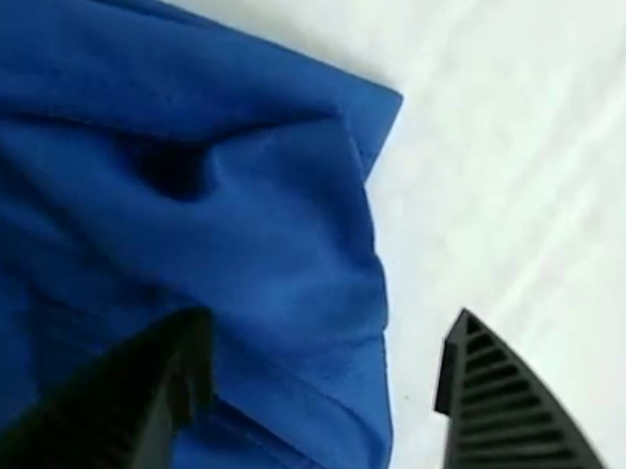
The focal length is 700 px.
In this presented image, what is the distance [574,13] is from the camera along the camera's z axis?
129 mm

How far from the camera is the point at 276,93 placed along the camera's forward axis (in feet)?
0.374

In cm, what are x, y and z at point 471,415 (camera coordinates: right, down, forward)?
(2.2, 2.6, 10.3)

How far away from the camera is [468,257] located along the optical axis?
148mm

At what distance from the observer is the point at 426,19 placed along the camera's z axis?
0.126m

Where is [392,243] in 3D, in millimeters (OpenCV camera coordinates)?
(16, 2, 145)

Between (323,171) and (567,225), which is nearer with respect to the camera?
(323,171)

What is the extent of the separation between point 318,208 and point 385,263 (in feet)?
0.106

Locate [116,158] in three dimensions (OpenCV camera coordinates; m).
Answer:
(-0.032, -0.012, 0.110)

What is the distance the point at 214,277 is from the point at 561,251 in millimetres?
76

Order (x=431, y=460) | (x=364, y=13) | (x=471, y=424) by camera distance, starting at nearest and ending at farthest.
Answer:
1. (x=471, y=424)
2. (x=364, y=13)
3. (x=431, y=460)

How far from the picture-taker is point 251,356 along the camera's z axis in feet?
0.424

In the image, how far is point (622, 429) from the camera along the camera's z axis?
0.173 m

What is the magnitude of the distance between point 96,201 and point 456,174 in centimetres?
7.0

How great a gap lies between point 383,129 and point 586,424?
91 mm

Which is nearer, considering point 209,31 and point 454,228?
point 209,31

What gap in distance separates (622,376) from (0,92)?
0.469ft

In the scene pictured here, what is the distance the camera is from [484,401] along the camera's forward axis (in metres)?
0.105

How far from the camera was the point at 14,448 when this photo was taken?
0.091m

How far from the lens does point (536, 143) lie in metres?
0.139

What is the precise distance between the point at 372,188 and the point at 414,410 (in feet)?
0.187

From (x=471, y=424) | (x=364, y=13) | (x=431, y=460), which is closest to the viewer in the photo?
(x=471, y=424)

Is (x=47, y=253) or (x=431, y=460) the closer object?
(x=47, y=253)
